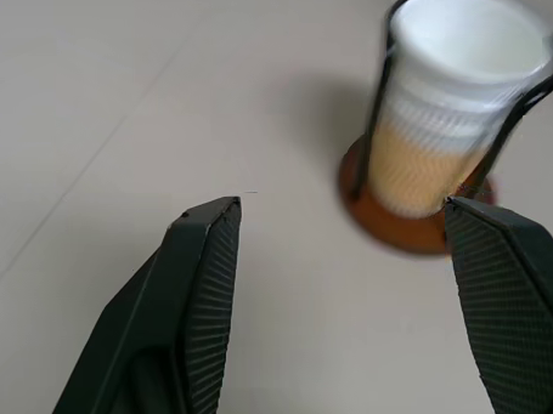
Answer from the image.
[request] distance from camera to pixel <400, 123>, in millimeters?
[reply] Depth: 247 mm.
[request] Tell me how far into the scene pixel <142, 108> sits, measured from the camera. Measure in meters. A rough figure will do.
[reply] 0.39 m from the camera.
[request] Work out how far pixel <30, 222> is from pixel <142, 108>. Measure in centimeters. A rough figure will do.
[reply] Straight line: 12 cm.
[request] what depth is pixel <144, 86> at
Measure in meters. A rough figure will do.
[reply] Approximately 0.40 m.
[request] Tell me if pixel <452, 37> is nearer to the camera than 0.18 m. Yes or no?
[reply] no
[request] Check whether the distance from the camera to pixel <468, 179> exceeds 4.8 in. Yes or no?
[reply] yes
